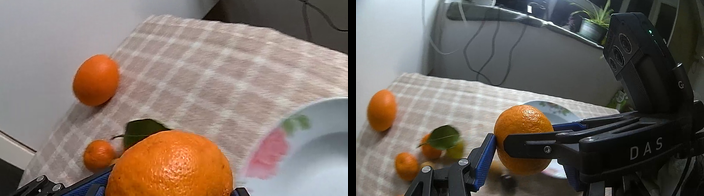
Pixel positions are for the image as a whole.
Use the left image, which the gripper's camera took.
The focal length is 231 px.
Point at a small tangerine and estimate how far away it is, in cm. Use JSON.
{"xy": [99, 154], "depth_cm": 24.7}
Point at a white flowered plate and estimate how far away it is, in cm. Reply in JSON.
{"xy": [346, 186], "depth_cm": 13.7}
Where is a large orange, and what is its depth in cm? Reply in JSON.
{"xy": [170, 191], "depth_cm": 9.2}
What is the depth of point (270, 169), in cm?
16.0
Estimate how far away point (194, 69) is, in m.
0.28
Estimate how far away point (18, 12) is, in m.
0.27
